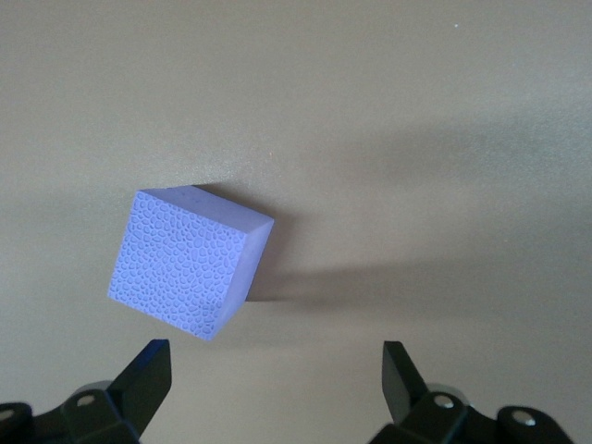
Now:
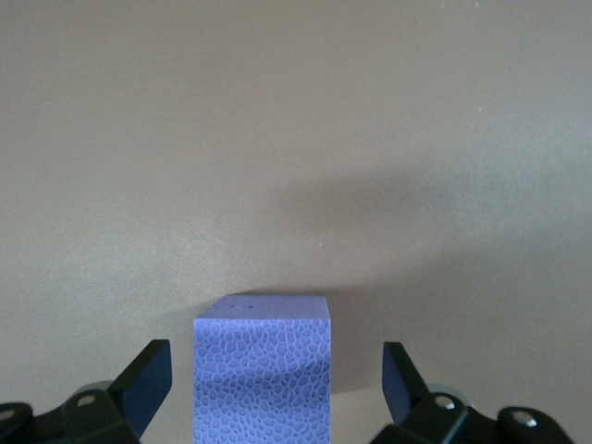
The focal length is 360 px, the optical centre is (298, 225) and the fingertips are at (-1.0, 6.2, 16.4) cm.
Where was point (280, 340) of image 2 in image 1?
[199, 234]
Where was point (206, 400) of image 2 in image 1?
[128, 259]
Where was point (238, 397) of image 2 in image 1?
[152, 266]
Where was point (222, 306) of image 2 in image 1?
[175, 191]
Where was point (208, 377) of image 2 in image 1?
[134, 242]
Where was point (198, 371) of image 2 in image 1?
[127, 234]
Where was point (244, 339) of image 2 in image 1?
[171, 222]
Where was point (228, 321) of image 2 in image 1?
[163, 203]
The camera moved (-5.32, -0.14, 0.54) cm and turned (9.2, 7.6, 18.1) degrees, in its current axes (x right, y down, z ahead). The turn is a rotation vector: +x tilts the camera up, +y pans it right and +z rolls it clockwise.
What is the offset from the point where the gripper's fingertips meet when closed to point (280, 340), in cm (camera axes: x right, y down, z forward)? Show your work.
Same point in image 1: (199, 234)
Lens distortion: small
With the camera's turn undone = (199, 234) rotated by (-9.2, -7.6, -18.1) degrees = (161, 334)
Parallax in x = 161 − 280 = -119 px
Pixels from centre = 161 − 298 = -137 px
Depth = (focal length × move right − pixels from centre × move ahead) ÷ parallax = (360 × (-5.32) − (-137) × 0.54) ÷ (-119) = (-1915.2 − (-73.98)) ÷ (-119) = -1841.22 ÷ (-119) = 15.5 cm
Right of the camera = (x − centre x) × depth ÷ focal length = (280 − 298) × 15.5 ÷ 360 = -0.8 cm
Down from the camera = (y − centre y) × depth ÷ focal length = (340 − 225) × 15.5 ÷ 360 = 5.0 cm
Offset = (right, down, depth) − fingertips = (-0.8, 5.0, 15.5) − (-1.0, 6.2, 16.4) = (0.2, -1.2, -0.9) cm
Between the fingers? maybe
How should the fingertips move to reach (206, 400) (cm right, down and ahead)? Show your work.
Same point in image 1: (128, 259)
Lens distortion: small
With the camera's turn undone = (128, 259) rotated by (-9.2, -7.6, -18.1) degrees = (89, 389)
Parallax in x = 89 − 206 = -117 px
Pixels from centre = 89 − 298 = -209 px
Depth = (focal length × move right − pixels from centre × move ahead) ÷ parallax = (360 × (-5.32) − (-209) × 0.54) ÷ (-117) = (-1915.2 − (-112.86)) ÷ (-117) = -1802.34 ÷ (-117) = 15.4 cm
Right of the camera = (x − centre x) × depth ÷ focal length = (206 − 298) × 15.4 ÷ 360 = -3.9 cm
Down from the camera = (y − centre y) × depth ÷ focal length = (400 − 225) × 15.4 ÷ 360 = 7.5 cm
Offset = (right, down, depth) − fingertips = (-3.9, 7.5, 15.4) − (-1.0, 6.2, 16.4) = (-2.9, 1.3, -1.0) cm
Between the fingers? maybe
